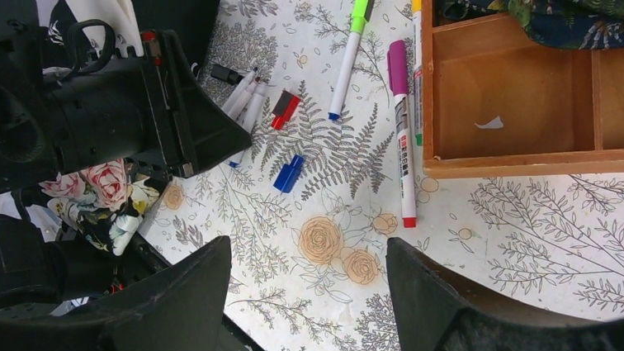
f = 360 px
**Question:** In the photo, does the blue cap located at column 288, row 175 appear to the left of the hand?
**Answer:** yes

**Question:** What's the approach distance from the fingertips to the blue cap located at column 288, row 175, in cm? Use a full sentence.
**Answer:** Projected onto the approach axis, the distance from the fingertips to the blue cap located at column 288, row 175 comes to 13.0 centimeters.

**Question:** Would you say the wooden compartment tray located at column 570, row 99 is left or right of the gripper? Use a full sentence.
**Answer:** The wooden compartment tray located at column 570, row 99 is positioned to the gripper's right.

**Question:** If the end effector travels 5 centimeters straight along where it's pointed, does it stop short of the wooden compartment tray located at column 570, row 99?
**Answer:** yes

